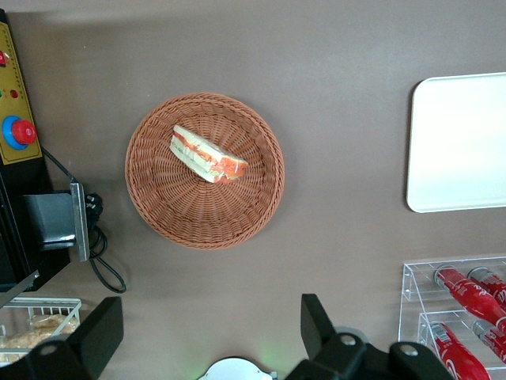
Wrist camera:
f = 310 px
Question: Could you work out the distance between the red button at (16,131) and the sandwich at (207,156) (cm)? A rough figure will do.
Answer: about 33 centimetres

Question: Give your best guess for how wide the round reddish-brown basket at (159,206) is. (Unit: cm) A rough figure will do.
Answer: about 29 centimetres

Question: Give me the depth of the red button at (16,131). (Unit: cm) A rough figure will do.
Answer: about 52 centimetres

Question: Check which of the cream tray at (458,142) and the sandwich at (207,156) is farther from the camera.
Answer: the cream tray

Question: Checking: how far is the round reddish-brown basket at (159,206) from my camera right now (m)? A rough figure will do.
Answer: about 0.61 metres

